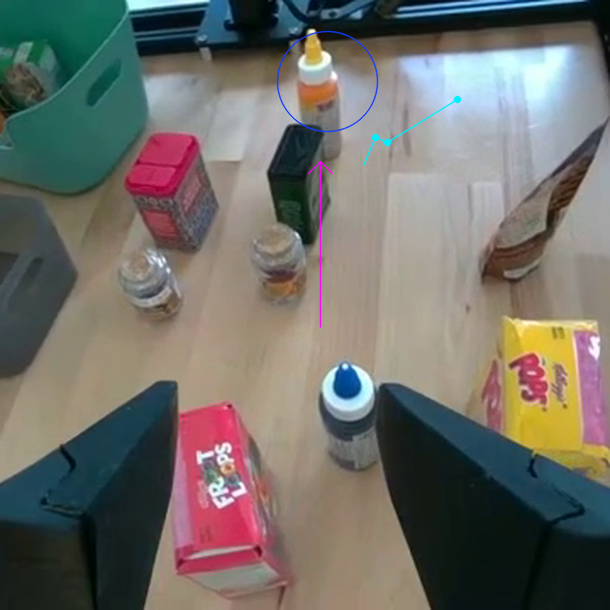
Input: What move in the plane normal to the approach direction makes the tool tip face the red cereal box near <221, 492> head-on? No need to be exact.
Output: Left by 0 inches, then down by 4 inches
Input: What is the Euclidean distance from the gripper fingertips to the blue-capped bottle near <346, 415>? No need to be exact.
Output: 8 inches
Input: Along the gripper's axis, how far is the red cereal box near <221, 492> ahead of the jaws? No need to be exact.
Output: 4 inches
